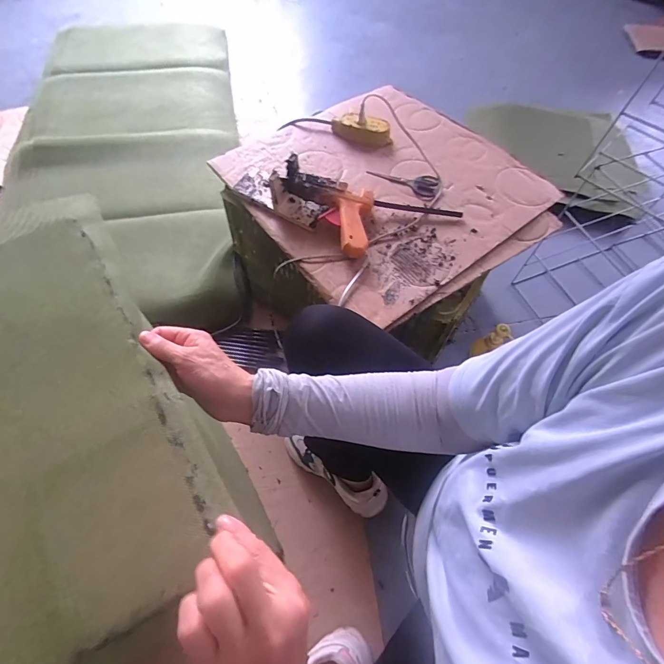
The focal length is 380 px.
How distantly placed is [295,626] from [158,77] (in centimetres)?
169.7

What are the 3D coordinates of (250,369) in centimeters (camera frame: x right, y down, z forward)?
(-20.6, 9.4, 95.3)

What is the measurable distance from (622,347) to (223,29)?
2.028 metres

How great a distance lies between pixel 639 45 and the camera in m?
1.892

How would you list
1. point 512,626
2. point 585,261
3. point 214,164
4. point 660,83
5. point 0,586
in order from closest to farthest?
point 512,626 → point 0,586 → point 214,164 → point 585,261 → point 660,83

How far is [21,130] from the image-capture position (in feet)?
4.417

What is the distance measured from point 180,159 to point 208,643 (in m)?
1.282

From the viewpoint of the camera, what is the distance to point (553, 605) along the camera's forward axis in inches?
8.52

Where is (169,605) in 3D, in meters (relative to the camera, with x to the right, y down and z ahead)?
(-0.112, 0.188, 0.259)

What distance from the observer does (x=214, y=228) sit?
107.2cm

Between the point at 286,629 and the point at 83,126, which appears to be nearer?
the point at 286,629

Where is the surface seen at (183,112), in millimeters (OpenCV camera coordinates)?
(-550, -817, 1401)

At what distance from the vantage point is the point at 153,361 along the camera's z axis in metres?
0.353

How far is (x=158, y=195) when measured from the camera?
1.169 meters

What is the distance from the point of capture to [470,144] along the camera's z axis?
86.8 cm

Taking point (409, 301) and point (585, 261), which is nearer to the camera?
point (409, 301)

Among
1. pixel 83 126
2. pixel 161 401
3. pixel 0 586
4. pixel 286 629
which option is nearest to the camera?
pixel 286 629

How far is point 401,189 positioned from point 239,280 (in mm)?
469

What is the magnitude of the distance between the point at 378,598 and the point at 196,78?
169.6 cm

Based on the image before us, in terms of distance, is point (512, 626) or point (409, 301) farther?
point (409, 301)

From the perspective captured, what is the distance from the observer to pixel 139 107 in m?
1.372

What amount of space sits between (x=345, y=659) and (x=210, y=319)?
28.99 inches

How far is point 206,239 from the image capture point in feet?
3.506
